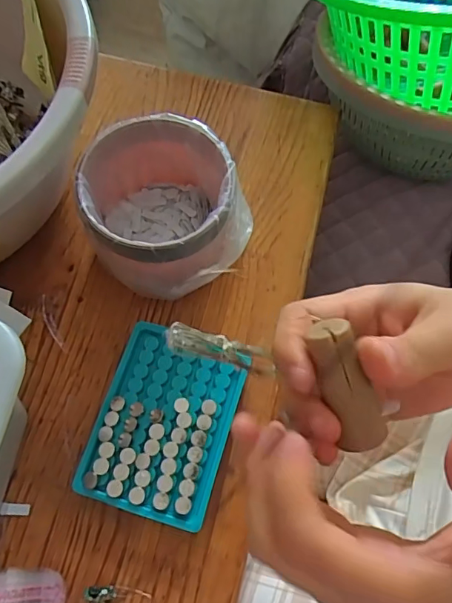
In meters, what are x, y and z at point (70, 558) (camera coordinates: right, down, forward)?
(-0.108, 0.179, 0.333)

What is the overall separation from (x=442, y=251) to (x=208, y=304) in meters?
0.285

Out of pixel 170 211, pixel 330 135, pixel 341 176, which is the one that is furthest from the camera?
pixel 341 176

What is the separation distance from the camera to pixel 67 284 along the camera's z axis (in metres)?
0.410

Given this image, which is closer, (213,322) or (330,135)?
(213,322)

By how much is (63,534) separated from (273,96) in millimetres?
434

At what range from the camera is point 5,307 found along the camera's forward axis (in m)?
0.351

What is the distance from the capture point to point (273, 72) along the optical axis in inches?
26.37

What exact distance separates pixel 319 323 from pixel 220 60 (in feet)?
2.907

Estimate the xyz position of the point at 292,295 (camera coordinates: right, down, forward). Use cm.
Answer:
(5.7, -0.5, 41.6)

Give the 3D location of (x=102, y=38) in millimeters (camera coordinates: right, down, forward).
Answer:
(-311, -662, 1209)

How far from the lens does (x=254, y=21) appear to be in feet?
2.602

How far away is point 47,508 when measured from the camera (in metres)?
0.345

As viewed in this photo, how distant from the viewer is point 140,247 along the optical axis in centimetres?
33.5

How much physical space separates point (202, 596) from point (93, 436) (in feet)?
0.435

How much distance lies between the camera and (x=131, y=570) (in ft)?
1.093

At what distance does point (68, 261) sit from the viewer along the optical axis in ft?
1.368

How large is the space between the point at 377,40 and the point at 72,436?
0.412 meters

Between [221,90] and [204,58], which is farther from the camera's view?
[204,58]

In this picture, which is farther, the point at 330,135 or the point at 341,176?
the point at 341,176

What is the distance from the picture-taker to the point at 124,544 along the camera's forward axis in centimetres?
33.9

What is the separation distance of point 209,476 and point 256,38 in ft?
2.470

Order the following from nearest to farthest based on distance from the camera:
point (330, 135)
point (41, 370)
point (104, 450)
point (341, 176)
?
point (104, 450)
point (41, 370)
point (330, 135)
point (341, 176)
